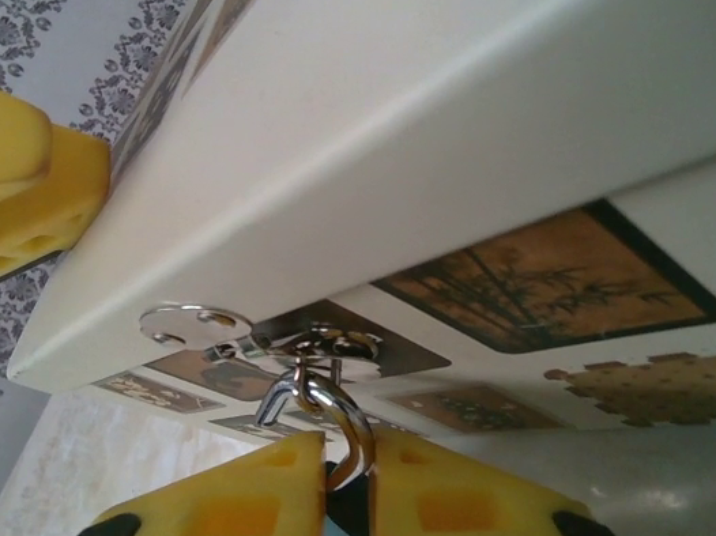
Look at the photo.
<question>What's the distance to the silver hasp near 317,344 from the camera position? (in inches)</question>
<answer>3.3 in</answer>
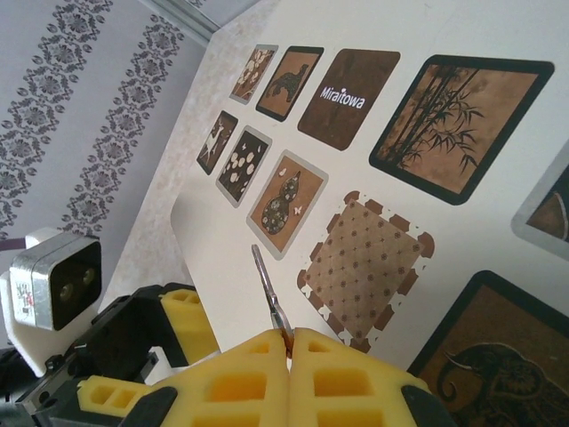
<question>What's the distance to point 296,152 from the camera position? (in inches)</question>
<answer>5.9 in</answer>
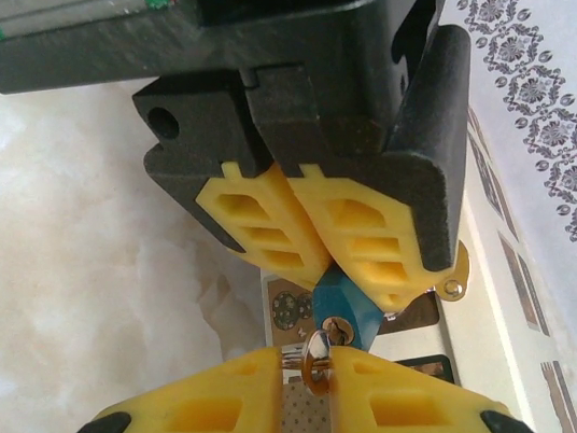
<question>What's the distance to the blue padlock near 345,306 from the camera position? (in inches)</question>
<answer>3.9 in</answer>
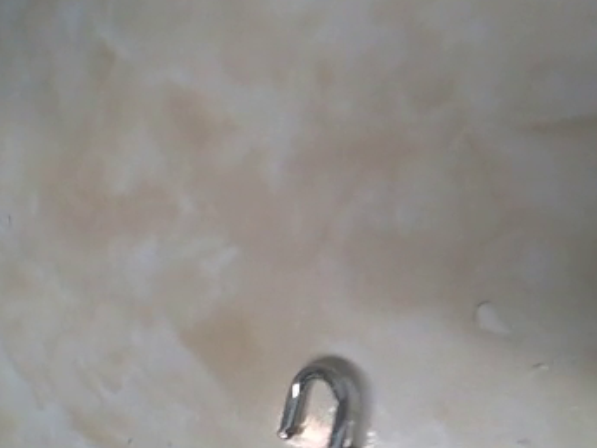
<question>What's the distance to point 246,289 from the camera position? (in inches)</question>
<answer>7.5 in</answer>
